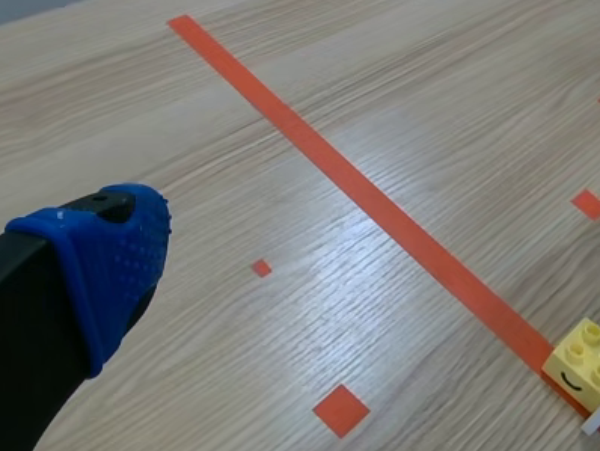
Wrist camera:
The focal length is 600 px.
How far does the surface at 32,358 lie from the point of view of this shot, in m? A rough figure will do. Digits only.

0.09

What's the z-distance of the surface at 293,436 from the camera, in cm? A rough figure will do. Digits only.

28

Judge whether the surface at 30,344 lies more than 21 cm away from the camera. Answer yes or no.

No.

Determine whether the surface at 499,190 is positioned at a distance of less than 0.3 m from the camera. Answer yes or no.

No.

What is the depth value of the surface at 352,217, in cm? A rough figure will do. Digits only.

36

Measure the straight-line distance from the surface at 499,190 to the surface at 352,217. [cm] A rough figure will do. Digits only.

10

